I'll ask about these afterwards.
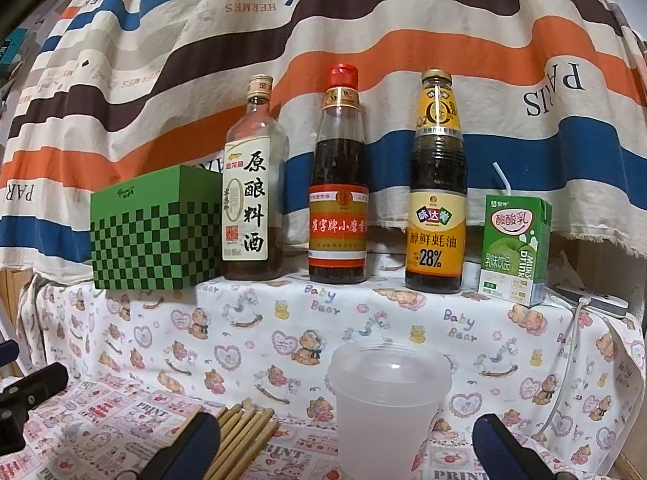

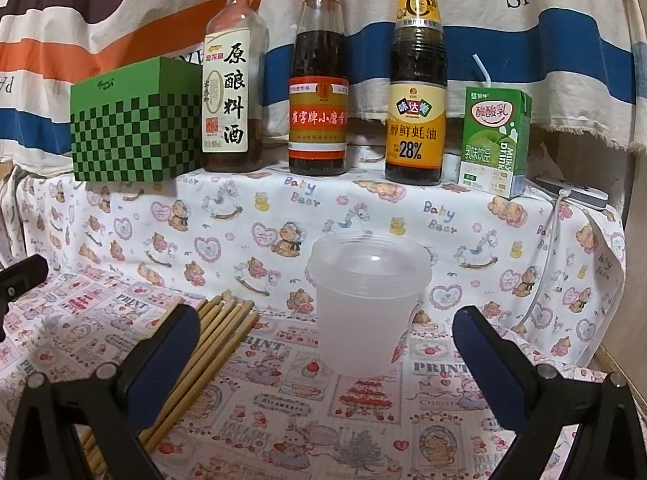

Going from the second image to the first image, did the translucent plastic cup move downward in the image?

yes

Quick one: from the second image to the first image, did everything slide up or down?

down

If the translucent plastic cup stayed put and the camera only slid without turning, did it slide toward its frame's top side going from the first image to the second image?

no

